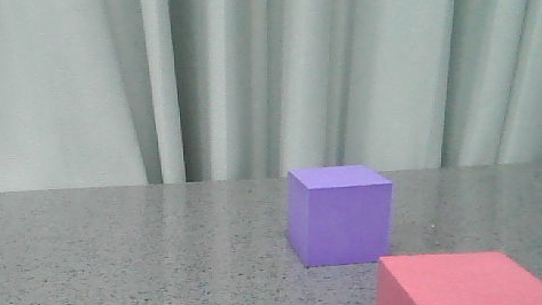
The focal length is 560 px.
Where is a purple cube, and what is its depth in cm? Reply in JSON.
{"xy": [339, 205], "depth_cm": 39.7}
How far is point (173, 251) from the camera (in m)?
0.452
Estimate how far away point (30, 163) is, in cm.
64.4
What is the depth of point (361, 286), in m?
0.378
